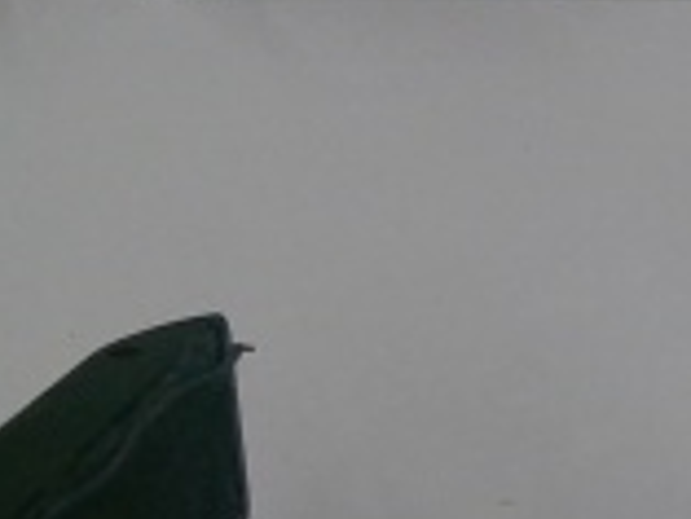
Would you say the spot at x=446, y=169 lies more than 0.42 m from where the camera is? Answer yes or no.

no

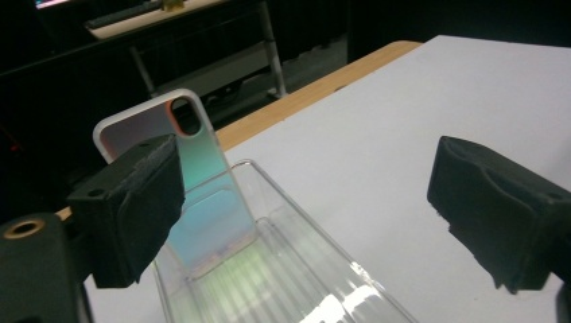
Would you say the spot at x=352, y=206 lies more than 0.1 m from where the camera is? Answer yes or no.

yes

